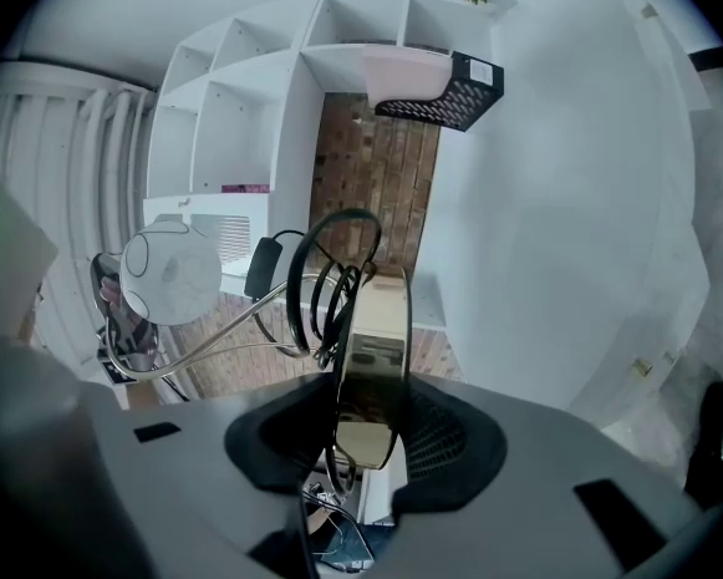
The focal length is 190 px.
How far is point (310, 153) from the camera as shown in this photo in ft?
1.752

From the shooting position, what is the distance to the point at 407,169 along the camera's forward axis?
0.614 meters

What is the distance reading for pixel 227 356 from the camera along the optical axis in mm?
1117

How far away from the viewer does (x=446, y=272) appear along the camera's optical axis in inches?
22.37

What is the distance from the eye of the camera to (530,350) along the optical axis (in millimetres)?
202

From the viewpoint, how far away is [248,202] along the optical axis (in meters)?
0.410

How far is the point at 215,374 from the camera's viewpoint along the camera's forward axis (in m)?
1.235

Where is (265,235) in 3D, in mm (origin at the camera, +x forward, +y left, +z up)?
(437, 244, 133)

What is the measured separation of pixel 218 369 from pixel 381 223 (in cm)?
154.5

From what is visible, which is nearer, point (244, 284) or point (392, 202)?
point (244, 284)

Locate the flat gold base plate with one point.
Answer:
[373,360]

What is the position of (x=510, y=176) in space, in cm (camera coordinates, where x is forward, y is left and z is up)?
(26.5, -28.7, 21.6)

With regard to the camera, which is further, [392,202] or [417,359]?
[417,359]

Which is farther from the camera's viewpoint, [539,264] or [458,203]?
[458,203]

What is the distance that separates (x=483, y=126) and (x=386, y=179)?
0.377 meters

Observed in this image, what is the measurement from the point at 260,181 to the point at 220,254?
34.4cm

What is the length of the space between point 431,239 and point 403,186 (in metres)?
0.233

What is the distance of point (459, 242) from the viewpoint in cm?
49.2
